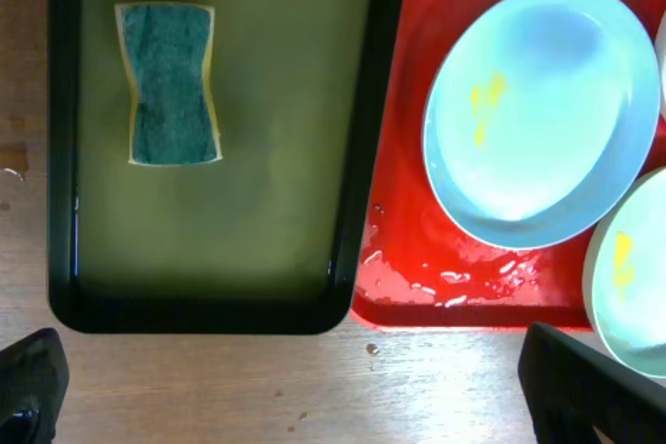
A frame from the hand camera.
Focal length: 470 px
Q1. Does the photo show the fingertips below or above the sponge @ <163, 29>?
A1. below

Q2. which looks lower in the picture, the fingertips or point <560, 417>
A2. point <560, 417>

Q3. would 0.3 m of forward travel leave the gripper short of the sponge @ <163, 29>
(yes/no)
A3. no

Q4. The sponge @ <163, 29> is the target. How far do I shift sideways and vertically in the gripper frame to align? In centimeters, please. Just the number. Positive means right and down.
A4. [-7.3, -3.9]

